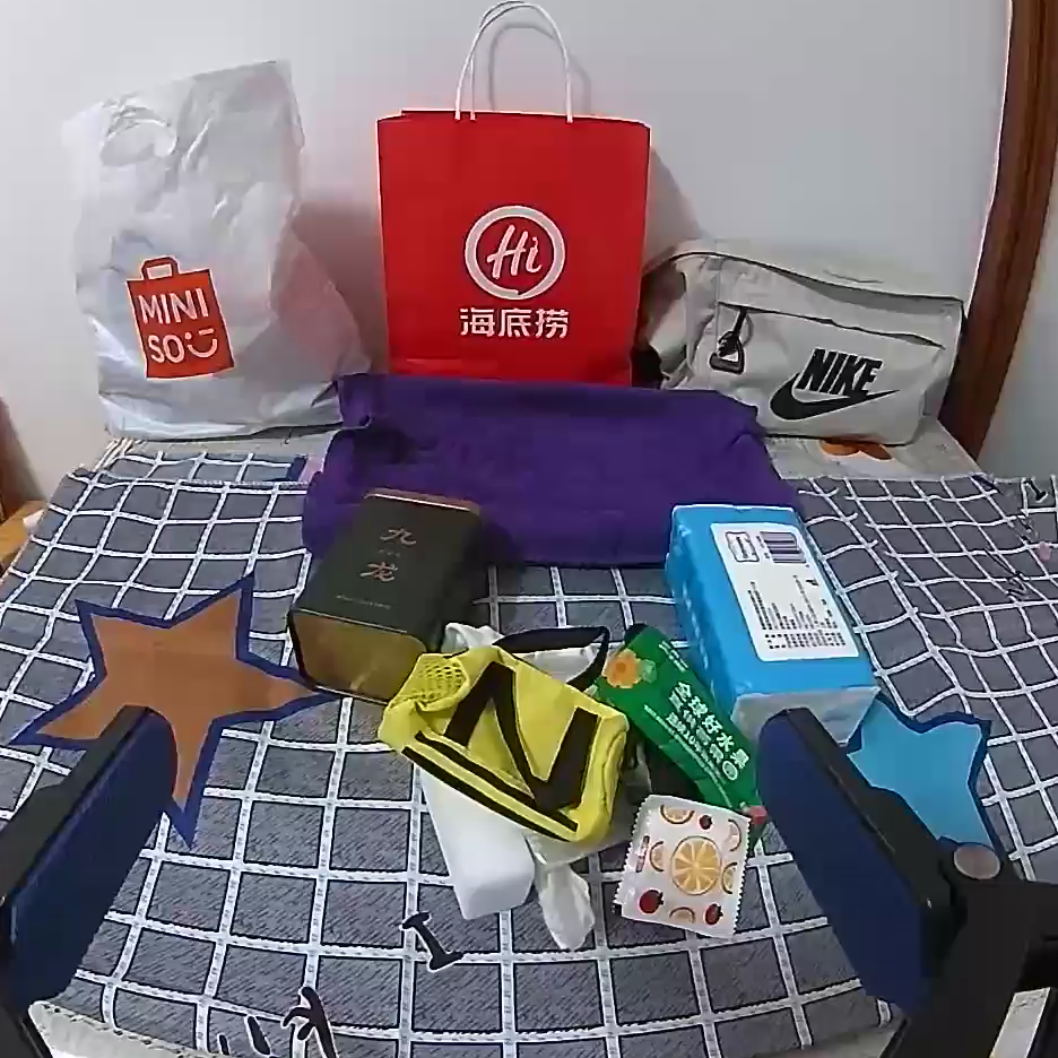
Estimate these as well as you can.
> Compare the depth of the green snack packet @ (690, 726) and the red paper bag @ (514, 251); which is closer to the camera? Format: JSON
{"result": "green snack packet"}
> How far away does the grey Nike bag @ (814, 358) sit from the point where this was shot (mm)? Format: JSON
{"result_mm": 585}
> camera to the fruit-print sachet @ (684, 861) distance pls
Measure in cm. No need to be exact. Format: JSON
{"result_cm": 28}
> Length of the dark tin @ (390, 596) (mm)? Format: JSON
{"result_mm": 138}
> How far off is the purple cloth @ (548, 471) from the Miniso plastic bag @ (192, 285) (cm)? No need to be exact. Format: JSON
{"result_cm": 32}
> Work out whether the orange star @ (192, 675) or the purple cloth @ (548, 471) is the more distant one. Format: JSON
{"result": "purple cloth"}
